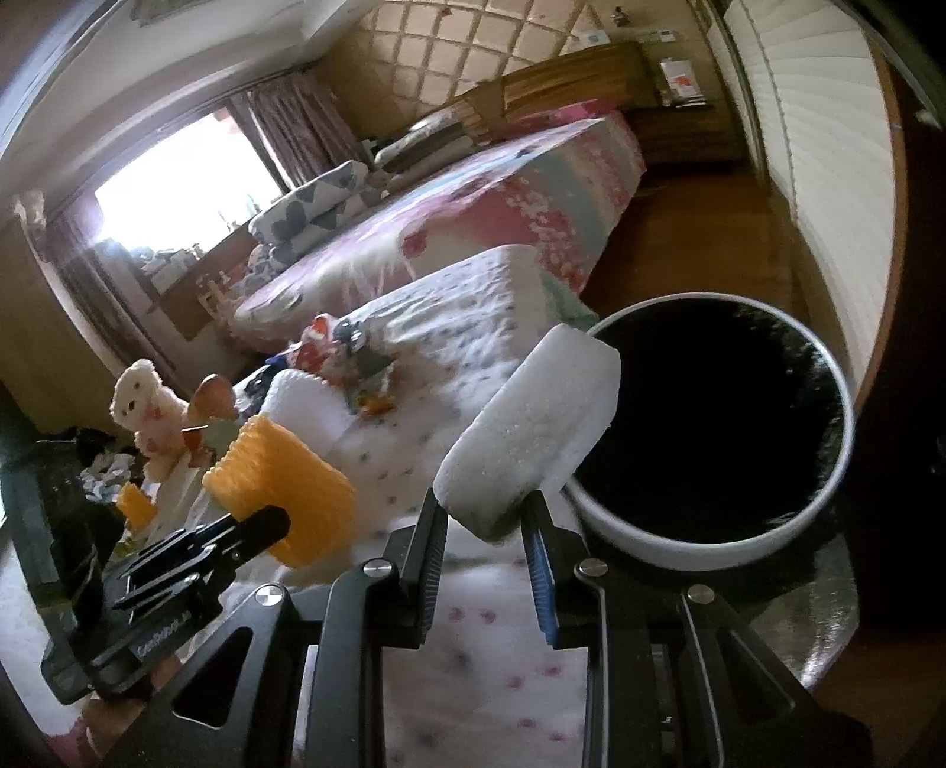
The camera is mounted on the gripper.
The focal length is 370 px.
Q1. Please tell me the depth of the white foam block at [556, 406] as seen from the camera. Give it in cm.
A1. 11.2 cm

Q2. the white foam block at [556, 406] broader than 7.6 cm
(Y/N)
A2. N

